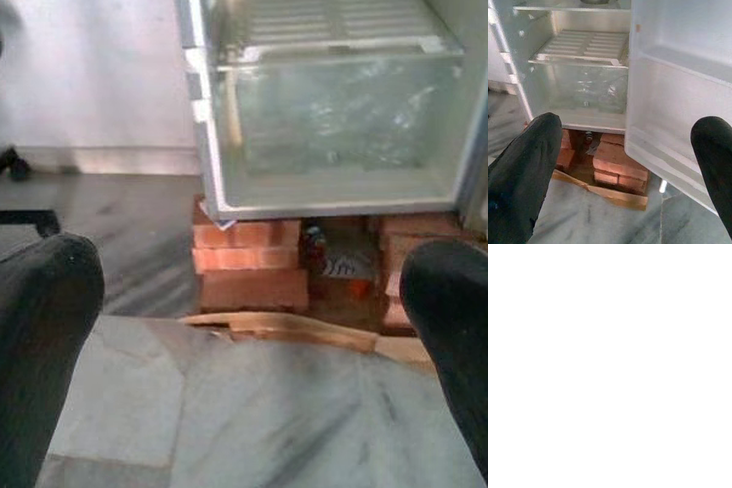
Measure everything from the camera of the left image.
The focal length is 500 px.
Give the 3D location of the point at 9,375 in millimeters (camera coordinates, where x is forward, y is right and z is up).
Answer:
(64, -31, -17)

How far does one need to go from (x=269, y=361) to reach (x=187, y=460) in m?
0.230

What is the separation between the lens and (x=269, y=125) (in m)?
0.884

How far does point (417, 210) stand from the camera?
876 mm

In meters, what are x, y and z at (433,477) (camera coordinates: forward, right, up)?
(0.772, 0.292, -0.360)

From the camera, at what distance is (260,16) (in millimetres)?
852

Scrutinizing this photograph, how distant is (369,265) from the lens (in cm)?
106.1

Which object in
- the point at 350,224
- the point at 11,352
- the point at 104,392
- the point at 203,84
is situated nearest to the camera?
the point at 11,352

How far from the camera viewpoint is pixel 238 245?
0.958 meters

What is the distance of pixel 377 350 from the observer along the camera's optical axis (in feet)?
2.934

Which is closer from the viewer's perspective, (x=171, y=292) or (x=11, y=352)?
(x=11, y=352)

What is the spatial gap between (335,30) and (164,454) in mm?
750

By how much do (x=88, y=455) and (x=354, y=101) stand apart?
2.455 ft

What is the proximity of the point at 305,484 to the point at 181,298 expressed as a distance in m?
0.443

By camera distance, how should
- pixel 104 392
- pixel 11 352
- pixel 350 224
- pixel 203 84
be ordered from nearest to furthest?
pixel 11 352
pixel 203 84
pixel 104 392
pixel 350 224

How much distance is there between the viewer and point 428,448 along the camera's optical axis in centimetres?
80.4

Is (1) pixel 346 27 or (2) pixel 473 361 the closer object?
(2) pixel 473 361

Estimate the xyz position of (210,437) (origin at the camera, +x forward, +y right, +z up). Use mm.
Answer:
(834, -57, -327)

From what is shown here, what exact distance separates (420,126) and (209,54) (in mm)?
401

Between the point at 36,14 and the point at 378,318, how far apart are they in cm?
99.4

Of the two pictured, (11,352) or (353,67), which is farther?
(353,67)

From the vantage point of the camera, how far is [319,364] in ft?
3.007

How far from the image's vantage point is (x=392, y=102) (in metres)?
0.831
